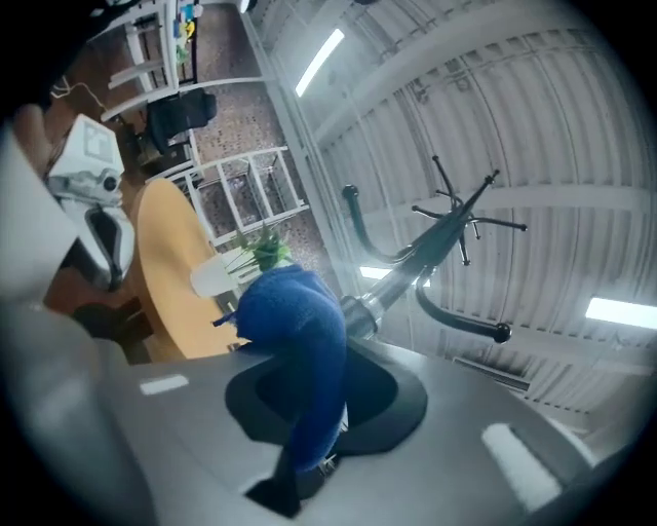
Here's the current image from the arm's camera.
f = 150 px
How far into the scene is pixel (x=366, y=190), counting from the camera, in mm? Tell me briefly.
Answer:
Relative to the camera, pixel (x=366, y=190) sits at a depth of 2427 mm.
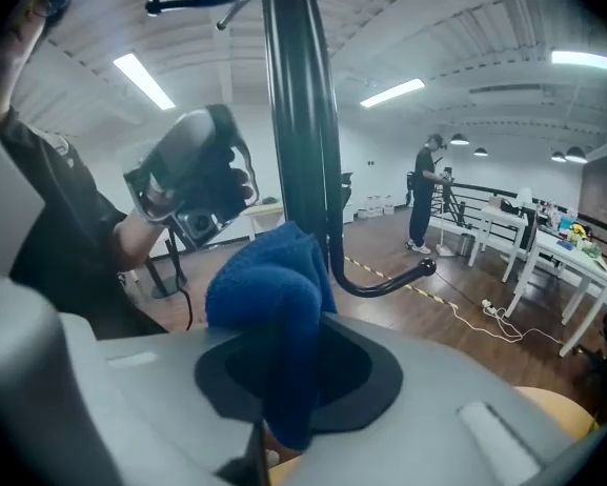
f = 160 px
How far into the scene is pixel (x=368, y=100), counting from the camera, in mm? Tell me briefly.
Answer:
Relative to the camera, pixel (x=368, y=100) sits at a depth of 1990 mm.
